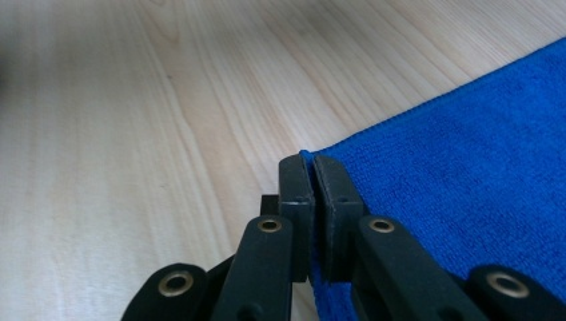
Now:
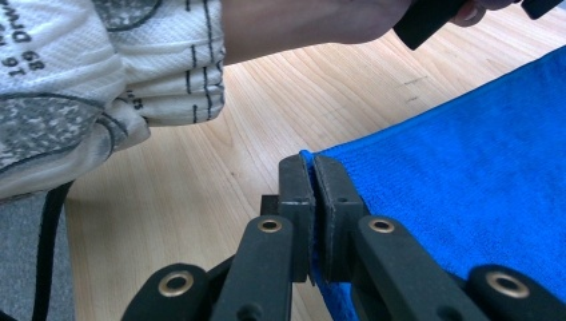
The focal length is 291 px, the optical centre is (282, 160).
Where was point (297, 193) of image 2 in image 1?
on the gripper
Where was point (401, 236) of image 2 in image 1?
on the gripper
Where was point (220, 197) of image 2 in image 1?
[147, 106]
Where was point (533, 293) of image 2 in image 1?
on the gripper
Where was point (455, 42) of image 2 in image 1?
out of view
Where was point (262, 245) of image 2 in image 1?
on the gripper
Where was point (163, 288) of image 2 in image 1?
on the gripper
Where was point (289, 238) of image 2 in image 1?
on the gripper
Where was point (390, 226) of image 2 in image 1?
on the gripper
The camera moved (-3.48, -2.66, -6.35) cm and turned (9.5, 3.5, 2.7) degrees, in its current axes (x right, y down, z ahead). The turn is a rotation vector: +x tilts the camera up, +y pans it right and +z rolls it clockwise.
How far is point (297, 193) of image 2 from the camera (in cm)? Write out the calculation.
Same point in image 1: it moves with the camera, so can't triangulate
Depth by eye ≈ 7.9 cm
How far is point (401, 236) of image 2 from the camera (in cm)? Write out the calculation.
Same point in image 1: it moves with the camera, so can't triangulate
Depth by eye ≈ 6.5 cm
